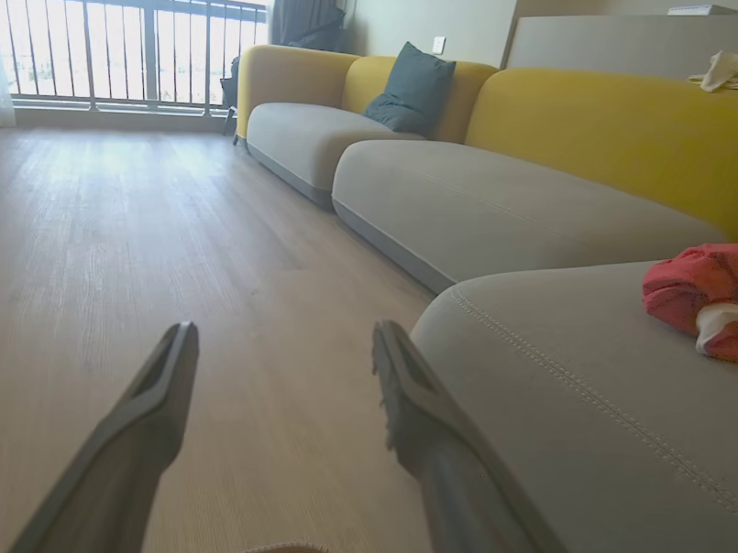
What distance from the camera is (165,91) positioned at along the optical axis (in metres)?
3.060

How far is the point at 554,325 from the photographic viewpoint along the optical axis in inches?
21.87

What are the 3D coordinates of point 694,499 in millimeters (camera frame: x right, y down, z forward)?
(259, 179, 388)

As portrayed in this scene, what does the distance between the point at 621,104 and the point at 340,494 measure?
49.80 inches

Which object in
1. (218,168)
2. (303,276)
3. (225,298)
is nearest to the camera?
(225,298)

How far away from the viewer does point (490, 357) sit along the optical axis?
1.858 ft

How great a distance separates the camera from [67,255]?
3.935 ft

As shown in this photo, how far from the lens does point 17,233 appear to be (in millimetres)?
1272

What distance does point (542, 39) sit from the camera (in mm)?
1804

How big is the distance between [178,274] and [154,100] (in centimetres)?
244.4

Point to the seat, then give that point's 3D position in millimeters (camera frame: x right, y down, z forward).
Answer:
(586, 403), at (210, 124, 471)

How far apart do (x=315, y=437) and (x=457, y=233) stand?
63.7 centimetres

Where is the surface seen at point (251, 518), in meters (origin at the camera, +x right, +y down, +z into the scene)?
(-0.168, 0.351, 0.625)

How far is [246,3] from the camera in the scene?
3093 mm

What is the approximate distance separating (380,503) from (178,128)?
10.162 feet

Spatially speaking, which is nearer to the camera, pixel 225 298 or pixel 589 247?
pixel 589 247

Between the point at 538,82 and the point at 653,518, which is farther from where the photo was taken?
the point at 538,82

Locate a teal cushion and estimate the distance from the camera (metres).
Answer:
(416,93), 1.860 metres

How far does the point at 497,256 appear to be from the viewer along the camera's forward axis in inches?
42.81
